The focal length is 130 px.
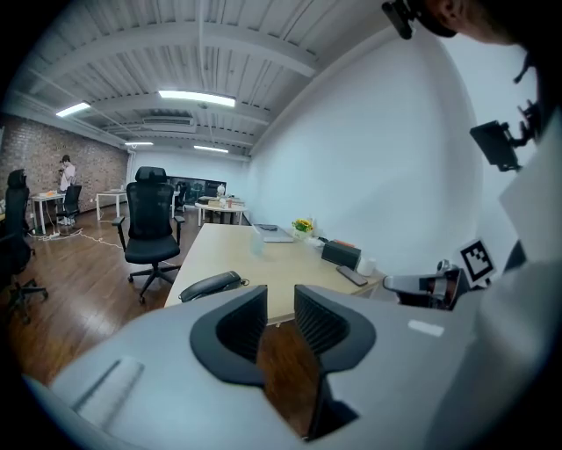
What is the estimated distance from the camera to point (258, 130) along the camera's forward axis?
3639 mm

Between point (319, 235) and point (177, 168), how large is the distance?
5.332m

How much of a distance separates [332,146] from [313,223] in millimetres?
773

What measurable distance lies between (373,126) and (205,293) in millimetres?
1285

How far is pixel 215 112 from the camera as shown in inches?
81.85

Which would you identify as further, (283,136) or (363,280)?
(283,136)

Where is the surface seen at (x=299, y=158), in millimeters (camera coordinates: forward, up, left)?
(1626, 835, -249)

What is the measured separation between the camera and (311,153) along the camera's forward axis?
1401 millimetres

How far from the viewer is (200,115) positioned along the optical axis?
269.8 cm

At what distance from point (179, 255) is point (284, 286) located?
2.020 meters

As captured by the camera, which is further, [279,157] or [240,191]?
[240,191]

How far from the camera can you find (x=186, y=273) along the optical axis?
1.373 ft

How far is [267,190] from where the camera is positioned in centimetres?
271.2

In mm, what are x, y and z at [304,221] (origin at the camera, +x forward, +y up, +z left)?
(1069, 4, -191)

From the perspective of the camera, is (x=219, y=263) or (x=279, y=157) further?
(x=279, y=157)

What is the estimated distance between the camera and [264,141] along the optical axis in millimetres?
3214

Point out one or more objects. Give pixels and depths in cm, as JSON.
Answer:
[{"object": "telephone", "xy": [212, 284], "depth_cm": 33.5}]

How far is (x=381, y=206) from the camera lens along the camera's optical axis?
27.34 inches
